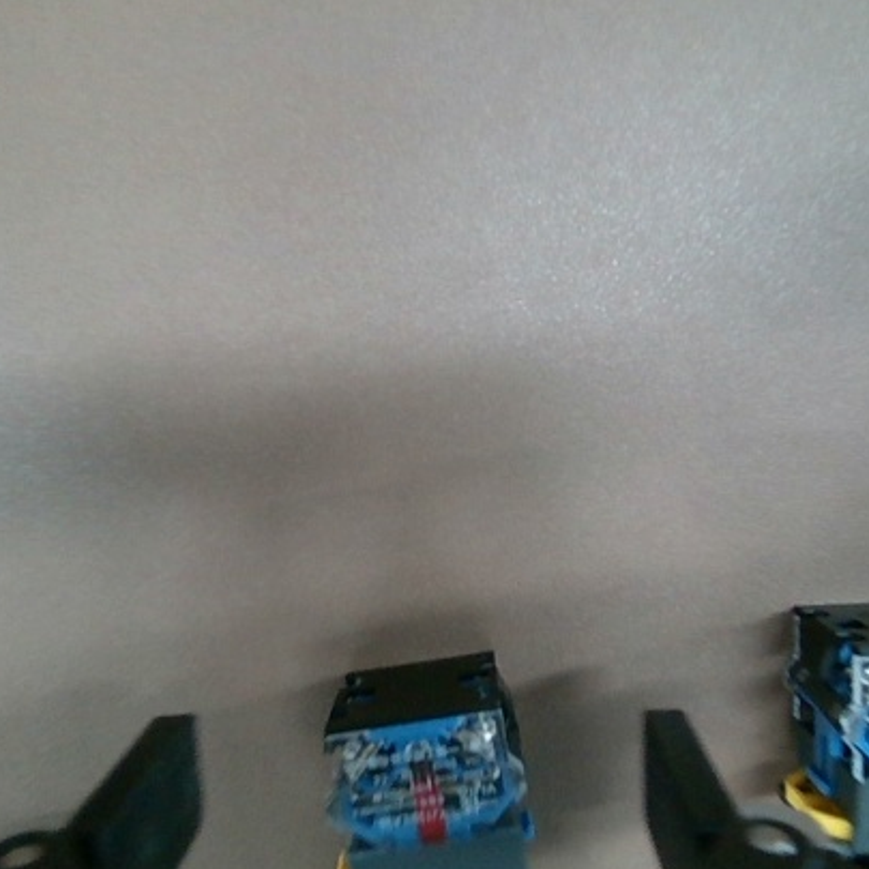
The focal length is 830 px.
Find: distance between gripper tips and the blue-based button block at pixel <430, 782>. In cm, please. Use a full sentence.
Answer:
From the end effector fingertips to the blue-based button block at pixel <430, 782> it is 1.7 cm.
